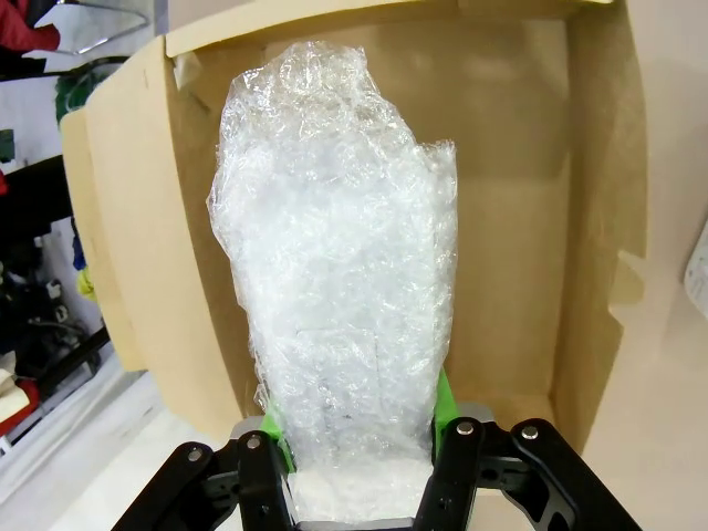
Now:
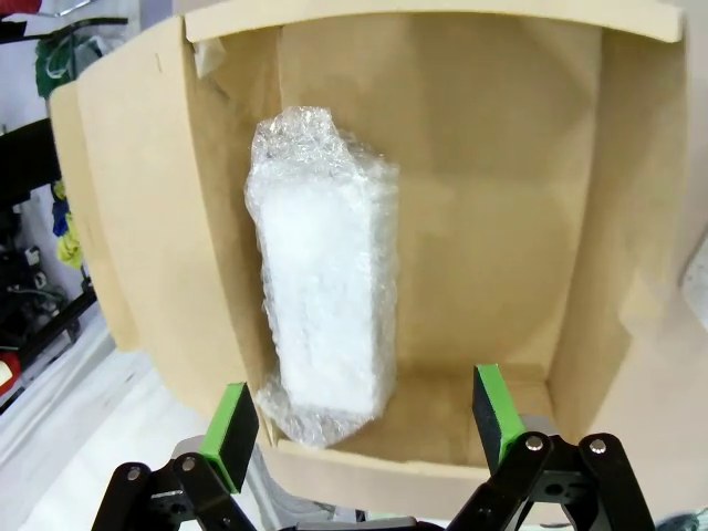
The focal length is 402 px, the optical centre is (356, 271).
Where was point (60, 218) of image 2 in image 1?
[80, 252]
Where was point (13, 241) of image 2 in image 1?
[35, 274]
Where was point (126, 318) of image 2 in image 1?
[129, 333]
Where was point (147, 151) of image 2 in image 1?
[137, 161]
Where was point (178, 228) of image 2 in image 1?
[164, 232]
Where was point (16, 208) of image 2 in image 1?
[37, 241]
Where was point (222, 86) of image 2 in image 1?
[204, 100]
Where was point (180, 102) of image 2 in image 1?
[163, 113]
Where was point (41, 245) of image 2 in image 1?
[62, 278]
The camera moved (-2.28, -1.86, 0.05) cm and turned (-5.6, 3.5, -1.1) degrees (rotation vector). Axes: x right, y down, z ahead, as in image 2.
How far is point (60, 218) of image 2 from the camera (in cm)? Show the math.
Match in image 1: (80, 252)
Lens distortion: too large to triangulate
Depth by eye: about 116.8 cm
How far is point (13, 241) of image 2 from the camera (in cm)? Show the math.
Match in image 1: (35, 274)
Lens distortion: too large to triangulate
Depth by eye: about 168.6 cm
